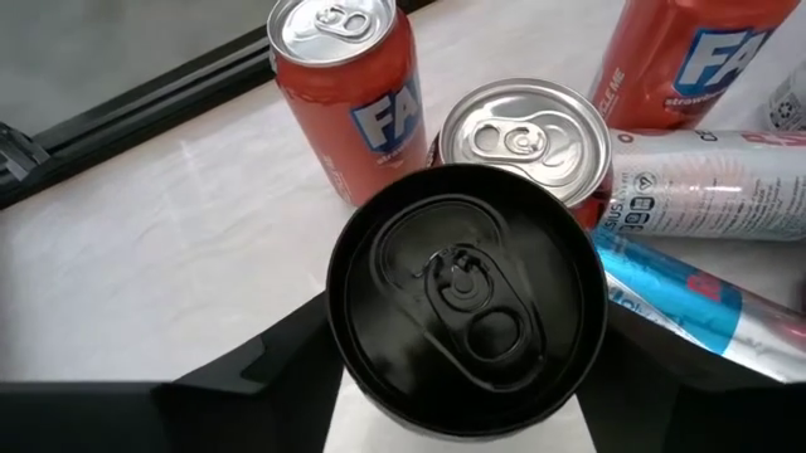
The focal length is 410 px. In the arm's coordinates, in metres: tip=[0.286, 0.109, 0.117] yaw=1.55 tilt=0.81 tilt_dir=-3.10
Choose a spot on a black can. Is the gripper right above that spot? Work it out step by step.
Black can: pixel (466, 296)
Spot straight below the gripper: (444, 301)
Offset right in the picture ≈ 0.004 m
Offset up in the picture ≈ -0.007 m
Picture right, in the arm's axes = (cos(yaw), sin(yaw)) = (cos(1.55), sin(1.55)) = (0.021, 1.000)
Picture up, in the arm's axes = (-sin(yaw), cos(yaw)) = (-1.000, 0.021)
Move = offset right × picture right + offset up × picture up = 0.004 × (0.021, 1.000) + (-0.007) × (-1.000, 0.021) = (0.007, 0.004) m
New position = tip + move = (0.286, 0.109) + (0.007, 0.004) = (0.293, 0.113) m
Length of the move = √(0.007² + 0.004²) = 0.008 m
Lined up (within 0.02 m)? 0.008 < 0.02, so yes
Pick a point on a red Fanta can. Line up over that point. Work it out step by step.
Red Fanta can: pixel (346, 93)
Spot straight below the gripper: (444, 301)
Offset right in the picture ≈ -0.036 m
Offset up in the picture ≈ 0.095 m
Picture right, in the arm's axes = (cos(yaw), sin(yaw)) = (cos(1.55), sin(1.55)) = (0.021, 1.000)
Picture up, in the arm's axes = (-sin(yaw), cos(yaw)) = (-1.000, 0.021)
Move = offset right × picture right + offset up × picture up = -0.036 × (0.021, 1.000) + 0.095 × (-1.000, 0.021) = (-0.096, -0.034) m
New position = tip + move = (0.286, 0.109) + (-0.096, -0.034) = (0.190, 0.075) m
Length of the move = √((-0.096)² + (-0.034)²) = 0.102 m
Lined up to begin with (within 0.02 m)? 0.102 ≥ 0.02, so no
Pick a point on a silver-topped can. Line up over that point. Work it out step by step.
Silver-topped can: pixel (529, 131)
Spot straight below the gripper: (444, 301)
Offset right in the picture ≈ 0.031 m
Offset up in the picture ≈ 0.058 m
Picture right, in the arm's axes = (cos(yaw), sin(yaw)) = (cos(1.55), sin(1.55)) = (0.021, 1.000)
Picture up, in the arm's axes = (-sin(yaw), cos(yaw)) = (-1.000, 0.021)
Move = offset right × picture right + offset up × picture up = 0.031 × (0.021, 1.000) + 0.058 × (-1.000, 0.021) = (-0.057, 0.032) m
New position = tip + move = (0.286, 0.109) + (-0.057, 0.032) = (0.229, 0.141) m
Length of the move = √((-0.057)² + 0.032²) = 0.065 m
Lined up to begin with (within 0.02 m)? 0.065 ≥ 0.02, so no
